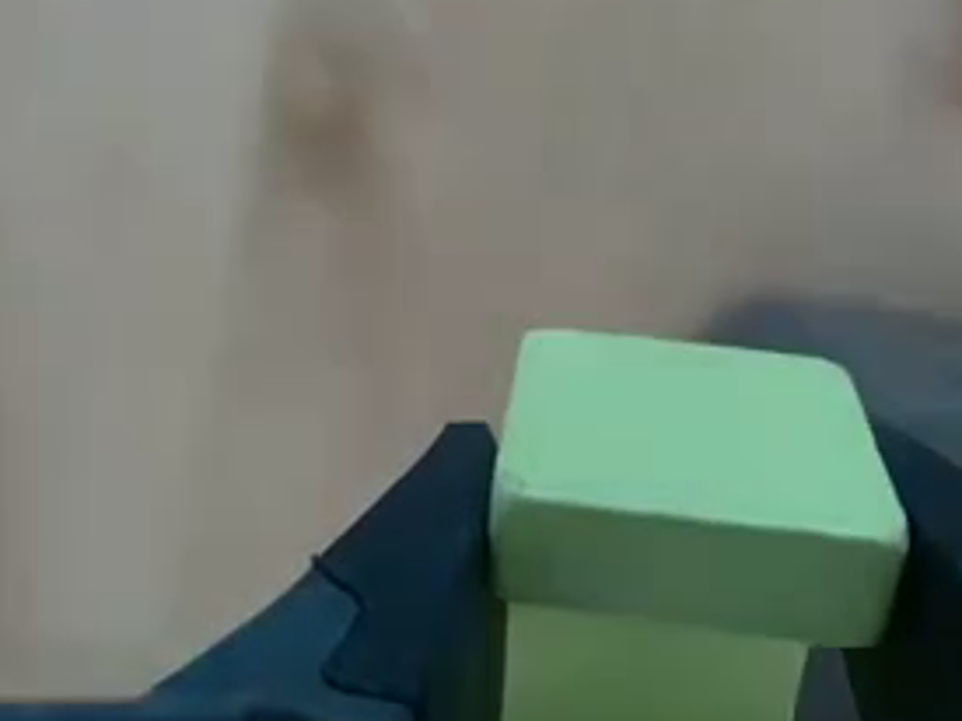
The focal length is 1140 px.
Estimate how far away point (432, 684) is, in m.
0.066
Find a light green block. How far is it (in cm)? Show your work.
Position in the image: (694, 484)
Edges: (498, 456), (900, 513)
Apparent span = sqrt((900 - 498)^2 + (513 - 456)^2) = 406 px
Actual span ≈ 3.0 cm
Depth = focal length * actual span / apparent span = 1140 * 3.0 / 406 = 8.4 cm
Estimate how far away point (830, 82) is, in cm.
26.0
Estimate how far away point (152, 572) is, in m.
0.282
